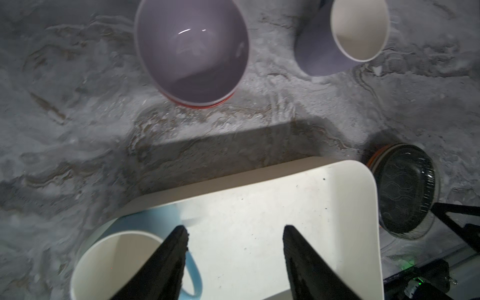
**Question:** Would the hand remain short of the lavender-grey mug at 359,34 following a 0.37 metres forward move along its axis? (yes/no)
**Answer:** no

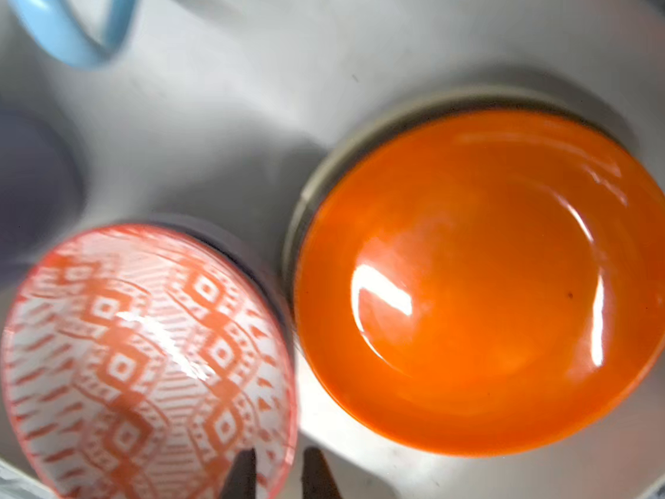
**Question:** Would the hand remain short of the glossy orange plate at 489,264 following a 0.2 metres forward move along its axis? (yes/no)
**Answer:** no

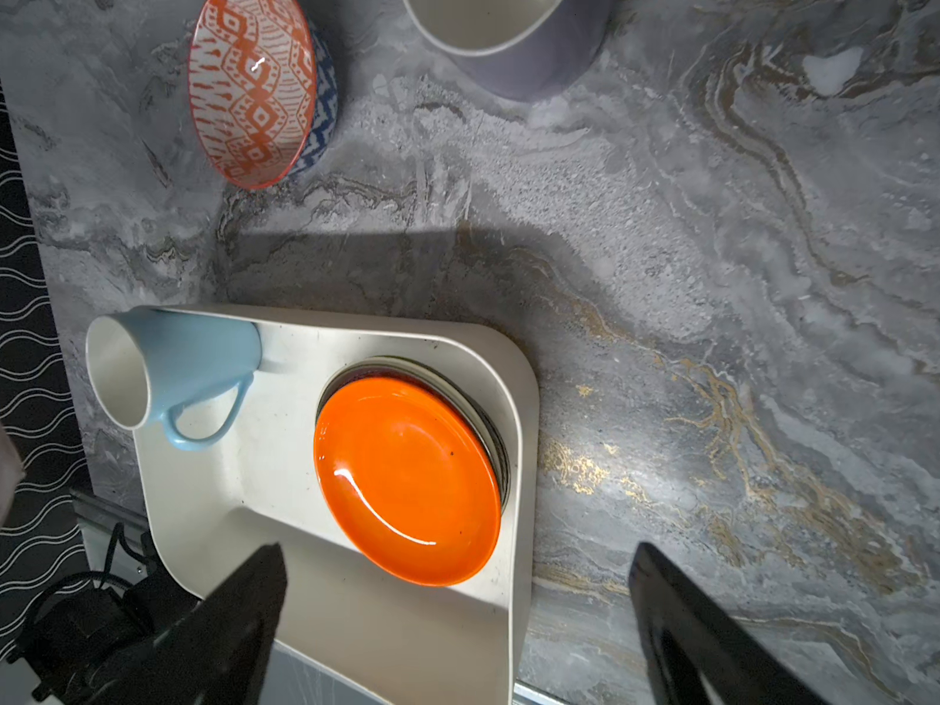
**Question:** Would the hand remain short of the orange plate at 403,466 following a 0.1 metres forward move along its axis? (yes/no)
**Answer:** yes

